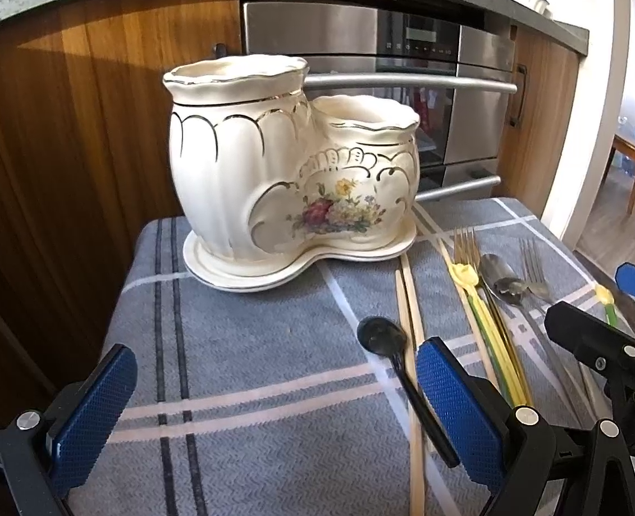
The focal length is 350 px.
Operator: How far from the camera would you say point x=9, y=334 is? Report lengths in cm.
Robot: 39.4 cm.
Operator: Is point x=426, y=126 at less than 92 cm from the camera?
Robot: Yes.
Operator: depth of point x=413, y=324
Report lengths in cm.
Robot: 22.9 cm.
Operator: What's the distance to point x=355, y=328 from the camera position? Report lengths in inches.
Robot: 8.9 in.
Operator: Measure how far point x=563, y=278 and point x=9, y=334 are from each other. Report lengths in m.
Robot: 0.761 m.
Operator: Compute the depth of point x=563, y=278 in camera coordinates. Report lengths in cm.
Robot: 26.9 cm.
